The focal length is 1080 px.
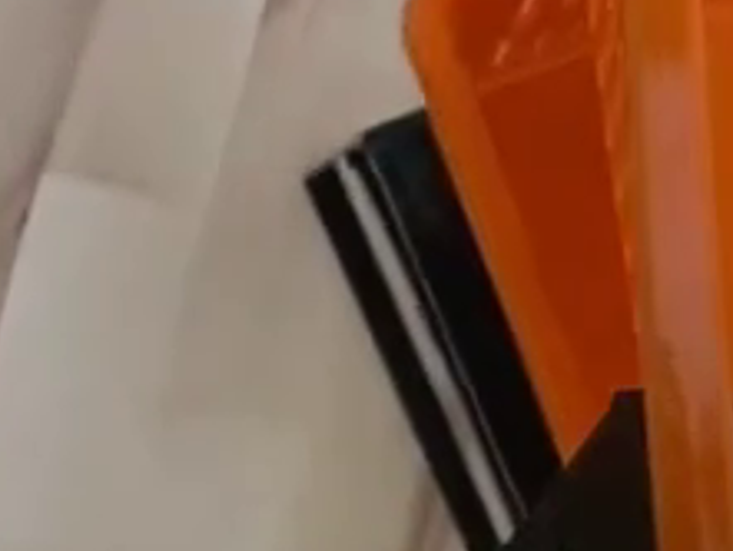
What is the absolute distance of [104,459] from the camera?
340 millimetres

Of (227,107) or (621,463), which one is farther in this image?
(227,107)

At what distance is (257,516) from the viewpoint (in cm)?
34.6

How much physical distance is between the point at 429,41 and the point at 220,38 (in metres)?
0.204

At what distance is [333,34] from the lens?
338mm

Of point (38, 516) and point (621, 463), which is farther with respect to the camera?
point (38, 516)

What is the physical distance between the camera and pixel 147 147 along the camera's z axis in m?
0.335

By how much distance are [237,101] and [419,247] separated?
18.4 cm

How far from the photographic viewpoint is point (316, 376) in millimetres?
345

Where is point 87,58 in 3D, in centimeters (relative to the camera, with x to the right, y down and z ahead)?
(-7.9, -6.3, 33.2)

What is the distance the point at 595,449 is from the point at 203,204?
0.260 m

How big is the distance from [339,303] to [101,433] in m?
0.079

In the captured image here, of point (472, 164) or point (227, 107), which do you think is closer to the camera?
point (472, 164)

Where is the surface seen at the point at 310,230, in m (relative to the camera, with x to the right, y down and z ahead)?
(-0.016, -0.014, 0.341)

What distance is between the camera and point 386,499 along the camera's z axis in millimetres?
349

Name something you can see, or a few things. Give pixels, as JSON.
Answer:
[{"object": "orange basket", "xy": [509, 68]}]

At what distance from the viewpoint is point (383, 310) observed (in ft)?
1.131

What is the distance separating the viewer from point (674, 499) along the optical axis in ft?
0.248
